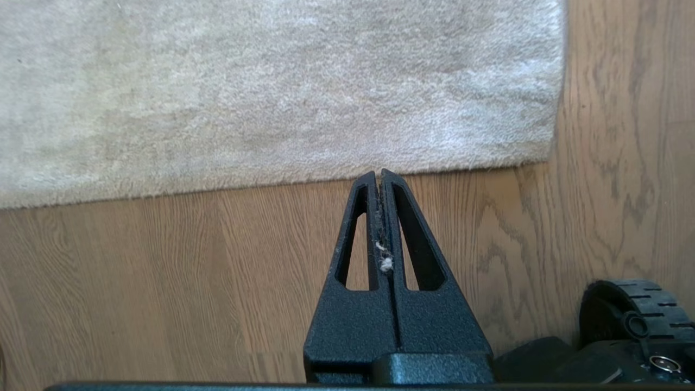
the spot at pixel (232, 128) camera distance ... 49.7 cm.
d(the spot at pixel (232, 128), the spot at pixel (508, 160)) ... 37.8 cm.
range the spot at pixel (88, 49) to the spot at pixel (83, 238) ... 28.9 cm.
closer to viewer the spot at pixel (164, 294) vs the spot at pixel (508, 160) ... The spot at pixel (508, 160).
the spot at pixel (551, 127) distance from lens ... 46.3 cm.
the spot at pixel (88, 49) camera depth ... 48.5 cm.
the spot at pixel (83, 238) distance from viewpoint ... 56.3 cm.
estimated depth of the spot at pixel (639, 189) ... 48.6 cm.
